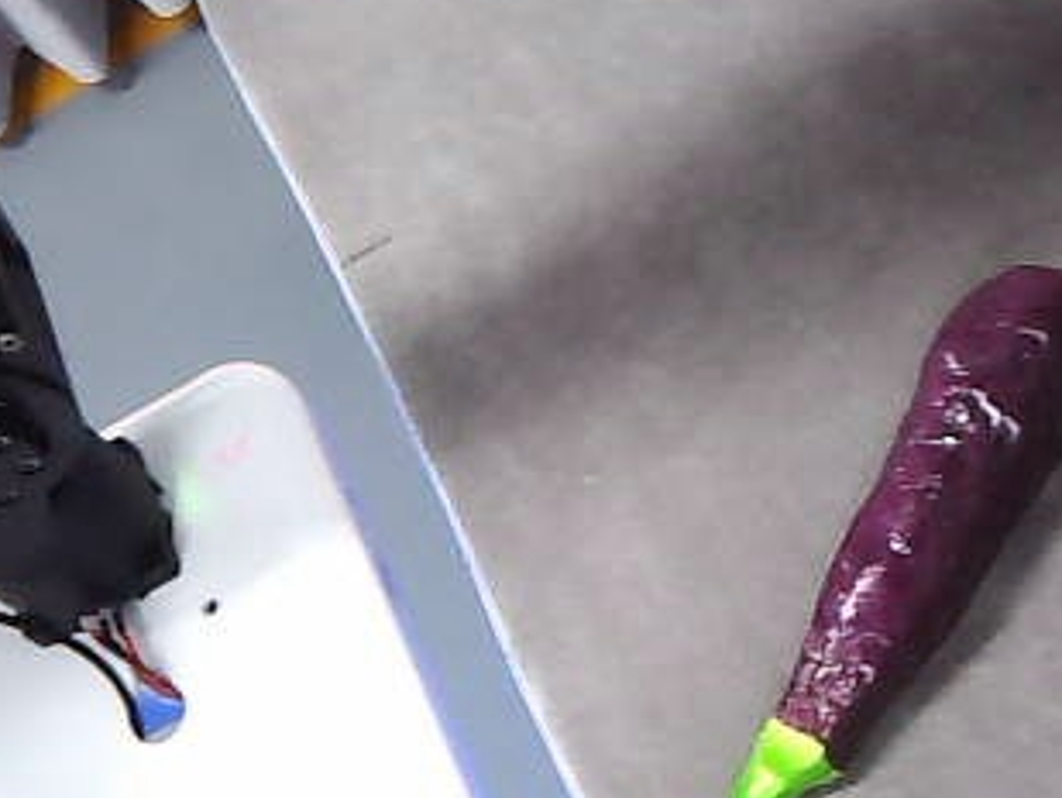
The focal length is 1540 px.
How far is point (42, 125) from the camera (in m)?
1.678
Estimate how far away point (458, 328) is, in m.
0.501
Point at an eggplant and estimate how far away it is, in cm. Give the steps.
Location: (1005, 369)
Opposite edges: (823, 786), (1055, 268)
Size in pixels = sqrt((1055 - 823)^2 + (786 - 268)^2) = 568 px
Real size: about 15.3 cm
Distance = focal length * real size / size in pixels = 1540 * 15.3 / 568 = 41.5 cm
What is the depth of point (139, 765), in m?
0.479
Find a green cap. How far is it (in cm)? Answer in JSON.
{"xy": [785, 765], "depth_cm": 40.5}
